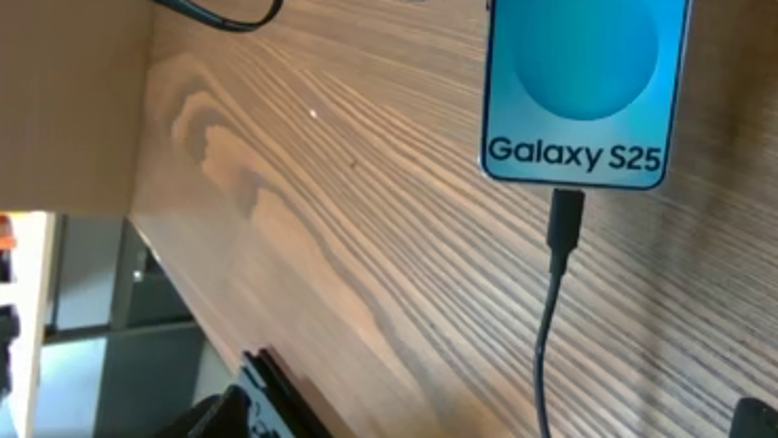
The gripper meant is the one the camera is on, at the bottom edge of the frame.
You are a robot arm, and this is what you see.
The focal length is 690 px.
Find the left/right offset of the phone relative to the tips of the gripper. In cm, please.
right: 3.4

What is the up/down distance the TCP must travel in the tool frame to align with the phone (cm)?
up: 1.9

